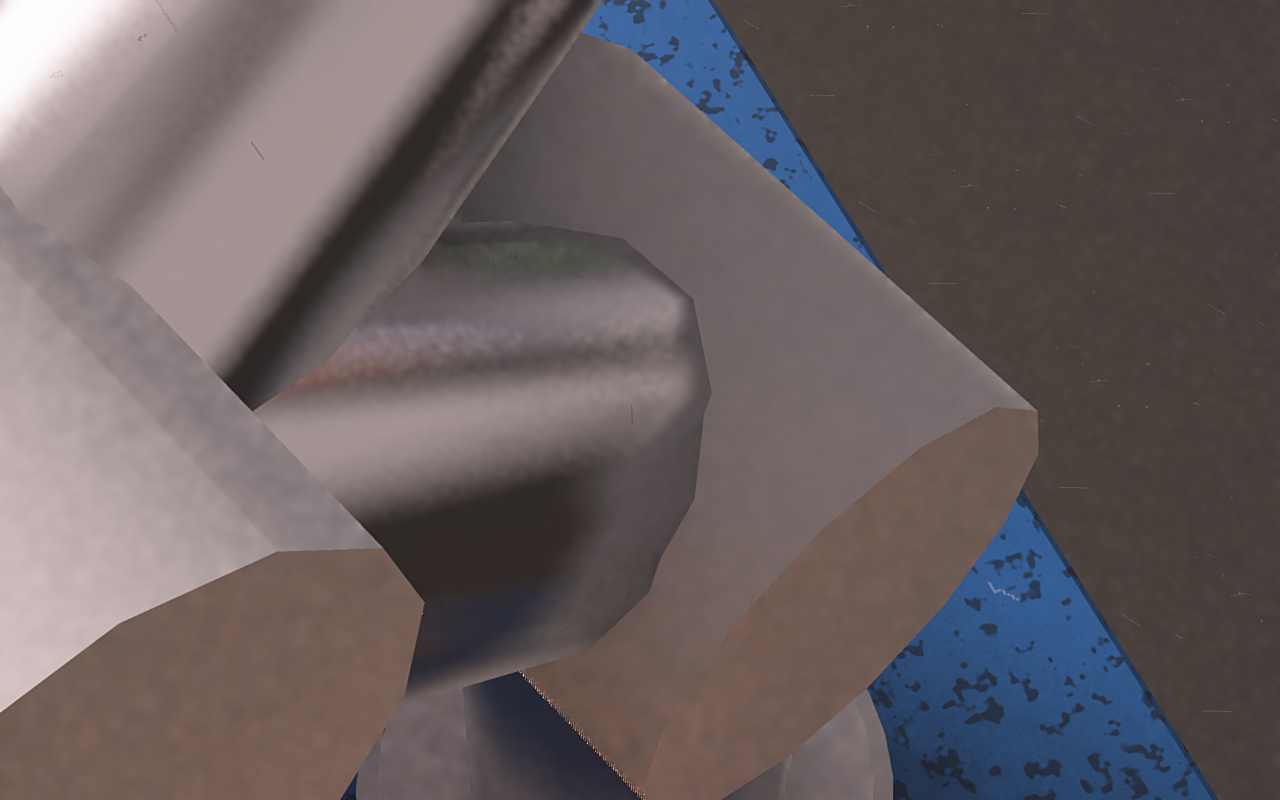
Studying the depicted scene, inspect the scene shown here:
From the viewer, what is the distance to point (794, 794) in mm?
484

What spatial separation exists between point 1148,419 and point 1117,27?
29.5cm

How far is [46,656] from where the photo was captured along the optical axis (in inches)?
8.29

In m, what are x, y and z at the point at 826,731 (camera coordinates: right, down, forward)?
(0.034, 0.060, 0.490)

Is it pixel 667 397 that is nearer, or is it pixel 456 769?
pixel 667 397

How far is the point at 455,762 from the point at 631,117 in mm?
164

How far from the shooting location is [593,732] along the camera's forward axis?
350mm

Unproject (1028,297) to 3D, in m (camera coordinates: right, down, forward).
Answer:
(0.237, -0.063, 1.652)

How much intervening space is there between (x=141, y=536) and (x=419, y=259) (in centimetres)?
9.0

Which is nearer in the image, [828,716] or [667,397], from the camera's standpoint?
[667,397]

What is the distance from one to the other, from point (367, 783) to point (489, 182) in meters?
0.168

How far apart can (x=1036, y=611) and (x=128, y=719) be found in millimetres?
340

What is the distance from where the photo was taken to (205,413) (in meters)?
0.238

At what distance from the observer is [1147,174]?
5.581 ft

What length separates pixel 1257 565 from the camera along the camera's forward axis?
5.128ft

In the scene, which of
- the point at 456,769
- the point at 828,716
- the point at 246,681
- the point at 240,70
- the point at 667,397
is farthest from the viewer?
the point at 456,769

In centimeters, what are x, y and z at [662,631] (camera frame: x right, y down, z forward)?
(0.3, 2.9, 33.3)

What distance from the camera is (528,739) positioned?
0.414m

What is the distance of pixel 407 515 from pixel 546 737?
0.433 feet

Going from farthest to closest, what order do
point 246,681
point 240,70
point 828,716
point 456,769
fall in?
1. point 456,769
2. point 828,716
3. point 240,70
4. point 246,681

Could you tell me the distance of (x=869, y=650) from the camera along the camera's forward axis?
381 millimetres

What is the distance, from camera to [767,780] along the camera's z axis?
442 millimetres
